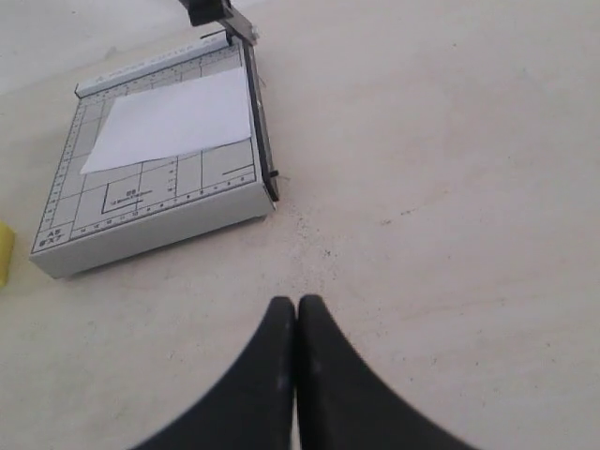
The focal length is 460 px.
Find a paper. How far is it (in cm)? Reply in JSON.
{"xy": [199, 114], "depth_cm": 38.1}
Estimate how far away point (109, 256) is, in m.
0.34
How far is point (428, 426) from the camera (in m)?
0.07
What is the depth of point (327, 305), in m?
0.28
